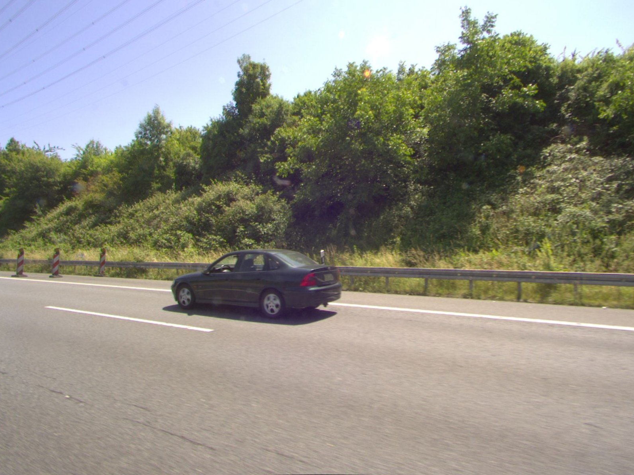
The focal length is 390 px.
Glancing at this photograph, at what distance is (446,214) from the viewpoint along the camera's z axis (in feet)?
55.8

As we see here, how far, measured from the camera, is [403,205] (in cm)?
1958

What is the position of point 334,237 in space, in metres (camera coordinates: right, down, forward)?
(0.90, -0.01, 19.56)

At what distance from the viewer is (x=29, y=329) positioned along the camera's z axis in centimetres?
719

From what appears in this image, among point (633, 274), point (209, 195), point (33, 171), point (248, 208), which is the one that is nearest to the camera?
point (633, 274)

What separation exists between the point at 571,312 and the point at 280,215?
15.0 m

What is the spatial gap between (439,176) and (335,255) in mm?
8864

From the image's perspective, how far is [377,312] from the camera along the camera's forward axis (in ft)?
29.2

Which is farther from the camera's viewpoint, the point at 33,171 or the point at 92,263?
the point at 33,171

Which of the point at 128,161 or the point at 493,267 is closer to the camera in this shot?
the point at 493,267

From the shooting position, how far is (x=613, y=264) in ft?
38.7

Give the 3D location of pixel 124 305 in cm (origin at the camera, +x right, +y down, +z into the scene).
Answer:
(-506, 172, 1023)

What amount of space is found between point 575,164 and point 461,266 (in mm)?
7454

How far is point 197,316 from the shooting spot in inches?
331

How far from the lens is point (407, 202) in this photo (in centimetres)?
1878

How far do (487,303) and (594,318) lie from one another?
2.63 m

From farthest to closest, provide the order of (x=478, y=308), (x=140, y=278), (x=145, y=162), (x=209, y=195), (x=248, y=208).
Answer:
(x=145, y=162) > (x=209, y=195) > (x=248, y=208) > (x=140, y=278) > (x=478, y=308)

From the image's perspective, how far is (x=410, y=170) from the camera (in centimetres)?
1861

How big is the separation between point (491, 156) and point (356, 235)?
781 centimetres

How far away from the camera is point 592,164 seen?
16.0 meters

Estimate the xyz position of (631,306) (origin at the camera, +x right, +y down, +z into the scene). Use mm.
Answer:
(7735, 1643, 9488)

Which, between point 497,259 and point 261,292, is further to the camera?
point 497,259

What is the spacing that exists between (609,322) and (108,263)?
22.2 m
